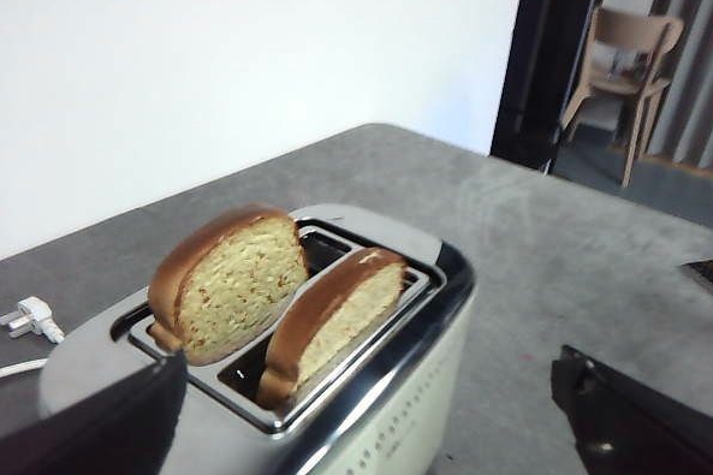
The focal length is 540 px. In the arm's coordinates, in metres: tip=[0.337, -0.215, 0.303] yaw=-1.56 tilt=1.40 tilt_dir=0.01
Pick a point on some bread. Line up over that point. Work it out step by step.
Bread: at (230, 280)
Spot straight below the gripper: below the picture
Error right in the picture ≈ -0.076 m
Error up in the picture ≈ 0.153 m
Picture right, in the arm's axes = (cos(yaw), sin(yaw)) = (cos(-1.56), sin(-1.56)) = (0.011, -1.000)
Picture up, in the arm's axes = (-sin(yaw), cos(yaw)) = (1.000, 0.011)
Move = error right × picture right + error up × picture up = -0.076 × (0.011, -1.000) + 0.153 × (1.000, 0.011) = (0.152, 0.078) m
Target = tip + move = (0.337, -0.215) + (0.152, 0.078) = (0.489, -0.137) m
Length of the move = √(0.152² + 0.078²) = 0.171 m
Lined up before moving (within 0.02 m)? 0.171 ≥ 0.02, so no
